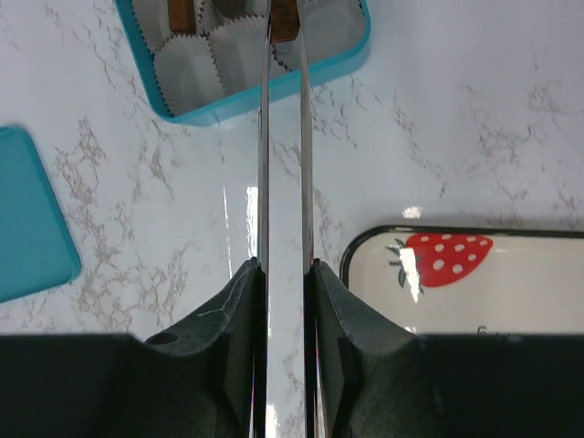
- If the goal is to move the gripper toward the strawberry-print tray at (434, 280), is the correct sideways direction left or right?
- right
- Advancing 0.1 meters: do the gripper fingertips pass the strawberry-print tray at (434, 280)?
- yes
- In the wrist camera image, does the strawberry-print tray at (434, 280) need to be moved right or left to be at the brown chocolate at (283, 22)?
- left
